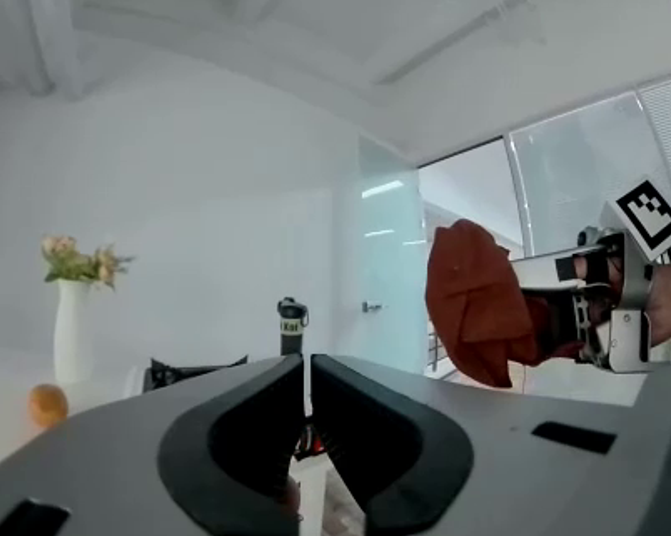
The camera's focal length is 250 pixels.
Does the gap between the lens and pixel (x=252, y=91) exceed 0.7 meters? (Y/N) Y
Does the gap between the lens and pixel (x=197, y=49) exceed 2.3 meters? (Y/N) N
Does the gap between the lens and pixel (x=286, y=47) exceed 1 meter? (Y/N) Y
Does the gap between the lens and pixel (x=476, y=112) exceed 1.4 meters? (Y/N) Y
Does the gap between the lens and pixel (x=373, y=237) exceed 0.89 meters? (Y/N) Y
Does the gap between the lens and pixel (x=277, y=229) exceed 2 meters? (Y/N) N
